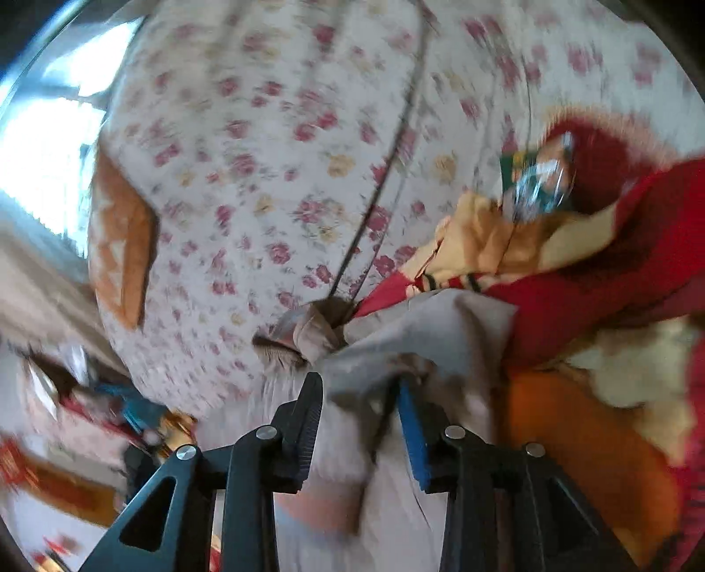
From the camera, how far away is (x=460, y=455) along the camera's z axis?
6.7 centimetres

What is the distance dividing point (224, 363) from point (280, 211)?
0.313 m

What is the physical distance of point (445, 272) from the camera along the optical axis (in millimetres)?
204

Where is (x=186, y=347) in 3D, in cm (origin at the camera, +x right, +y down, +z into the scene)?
(-35.4, 7.5, 49.2)

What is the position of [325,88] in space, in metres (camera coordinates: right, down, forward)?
(-0.028, -0.218, 0.197)

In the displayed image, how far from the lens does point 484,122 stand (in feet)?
0.554

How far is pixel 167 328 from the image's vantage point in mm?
485

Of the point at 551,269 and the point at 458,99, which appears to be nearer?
the point at 551,269

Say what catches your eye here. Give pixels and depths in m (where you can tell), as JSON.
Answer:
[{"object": "ribbed cuff", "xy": [278, 356], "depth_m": 0.348}, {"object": "red blanket", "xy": [617, 273]}, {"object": "small packet", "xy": [537, 175], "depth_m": 0.144}]

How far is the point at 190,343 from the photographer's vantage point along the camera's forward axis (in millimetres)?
474

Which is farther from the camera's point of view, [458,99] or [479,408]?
[458,99]

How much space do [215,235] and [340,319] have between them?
0.208 meters

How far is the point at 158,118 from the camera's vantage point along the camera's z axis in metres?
0.216

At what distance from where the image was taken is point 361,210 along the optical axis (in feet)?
0.794

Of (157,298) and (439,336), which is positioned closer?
(439,336)

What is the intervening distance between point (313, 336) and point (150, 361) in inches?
26.89

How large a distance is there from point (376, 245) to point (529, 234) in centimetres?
14.8

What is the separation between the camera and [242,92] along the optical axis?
0.699 feet
